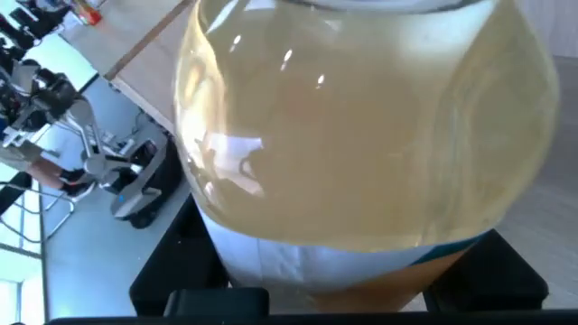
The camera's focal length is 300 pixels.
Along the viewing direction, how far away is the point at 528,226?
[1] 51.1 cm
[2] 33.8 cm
[2] 33.8 cm
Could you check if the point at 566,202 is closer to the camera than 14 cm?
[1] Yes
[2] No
[2] No
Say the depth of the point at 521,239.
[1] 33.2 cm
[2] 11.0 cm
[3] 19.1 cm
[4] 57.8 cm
[1] 33.2 cm
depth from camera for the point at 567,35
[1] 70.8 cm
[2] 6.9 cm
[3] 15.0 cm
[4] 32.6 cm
[4] 32.6 cm
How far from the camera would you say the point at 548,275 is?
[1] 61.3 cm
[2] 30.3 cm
[2] 30.3 cm
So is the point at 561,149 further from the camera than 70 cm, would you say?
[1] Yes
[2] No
[2] No
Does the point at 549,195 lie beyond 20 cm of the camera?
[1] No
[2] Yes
[2] Yes
